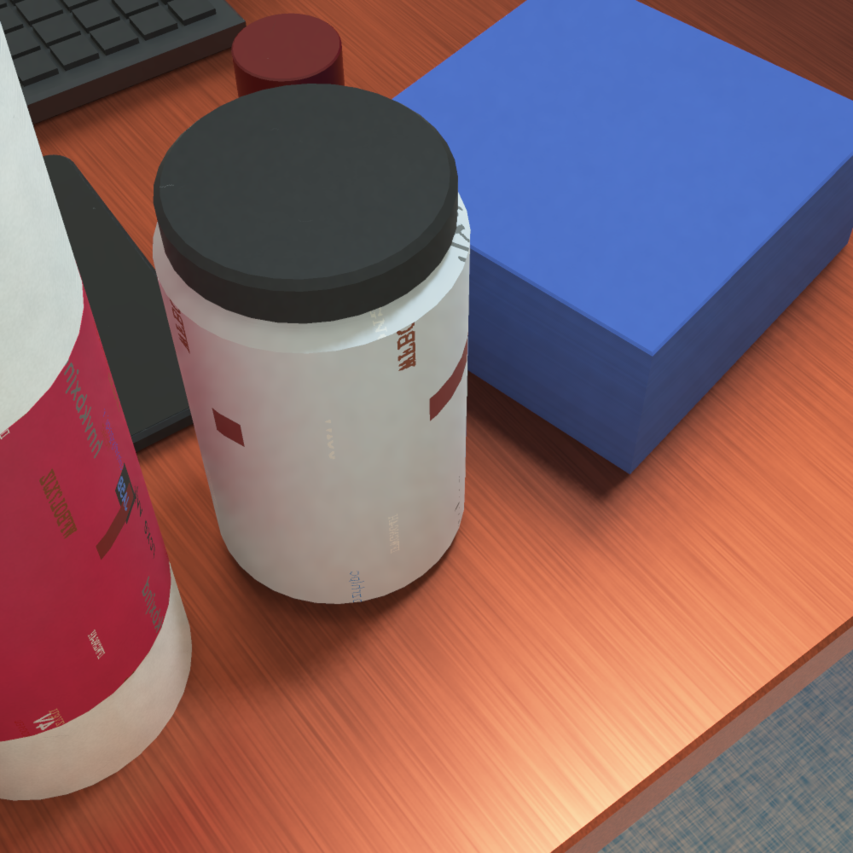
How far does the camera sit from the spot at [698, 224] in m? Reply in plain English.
0.431 metres from the camera.
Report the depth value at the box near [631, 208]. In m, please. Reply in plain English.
0.436 metres, roughly.
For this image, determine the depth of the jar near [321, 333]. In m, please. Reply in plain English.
It's 0.315 metres away.
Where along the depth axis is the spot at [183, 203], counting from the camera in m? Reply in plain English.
Somewhere near 0.319 metres.
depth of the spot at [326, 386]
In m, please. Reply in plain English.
Looks like 0.326 metres.
